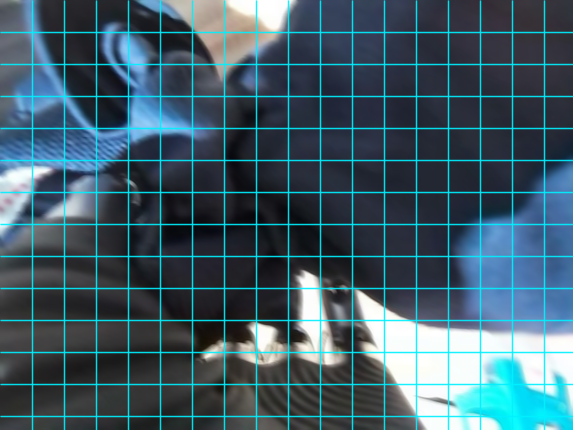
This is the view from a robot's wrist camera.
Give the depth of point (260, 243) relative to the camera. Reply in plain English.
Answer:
I'd estimate 0.081 m.
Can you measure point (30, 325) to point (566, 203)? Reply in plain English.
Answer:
That's roughly 0.105 m.
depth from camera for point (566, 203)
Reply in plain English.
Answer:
Point (566, 203) sits about 0.063 m away.
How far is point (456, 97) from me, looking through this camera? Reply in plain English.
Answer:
Roughly 0.067 m from the viewpoint.
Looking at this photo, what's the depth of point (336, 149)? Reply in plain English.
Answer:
Around 0.075 m.
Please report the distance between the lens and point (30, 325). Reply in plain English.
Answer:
Roughly 0.041 m from the viewpoint.
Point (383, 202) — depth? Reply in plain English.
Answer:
Close to 0.074 m.
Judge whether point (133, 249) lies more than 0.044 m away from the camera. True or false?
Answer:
True
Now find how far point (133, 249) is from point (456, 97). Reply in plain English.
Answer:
roughly 0.085 m
